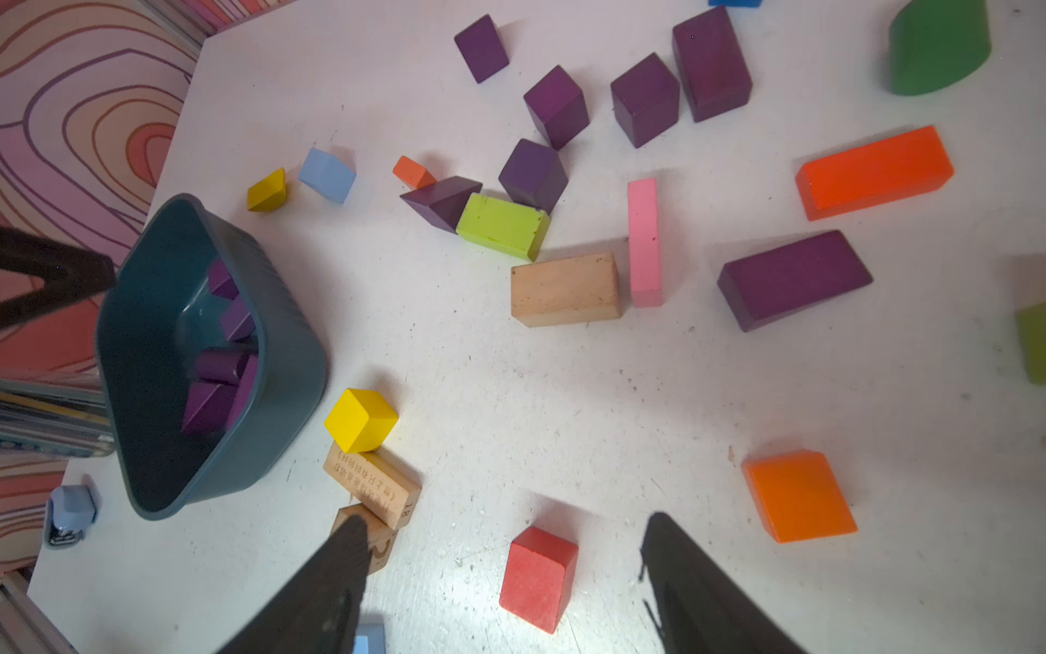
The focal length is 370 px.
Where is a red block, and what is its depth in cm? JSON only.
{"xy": [537, 577], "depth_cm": 18.2}
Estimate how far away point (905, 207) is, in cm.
17.8
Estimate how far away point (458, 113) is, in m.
0.31
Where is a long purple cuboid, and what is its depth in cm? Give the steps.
Pixel: (792, 277)
Endpoints: (781, 246), (805, 308)
Size in pixels = √((805 - 781)² + (308 - 246)²) = 66 px
Actual size ≈ 3.0 cm
Distance from the camera = focal length · actual size / size in pixels = 370 · 3.0 / 66 = 16.8 cm
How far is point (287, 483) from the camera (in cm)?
29.9
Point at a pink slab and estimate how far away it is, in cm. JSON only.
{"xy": [645, 243], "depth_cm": 19.5}
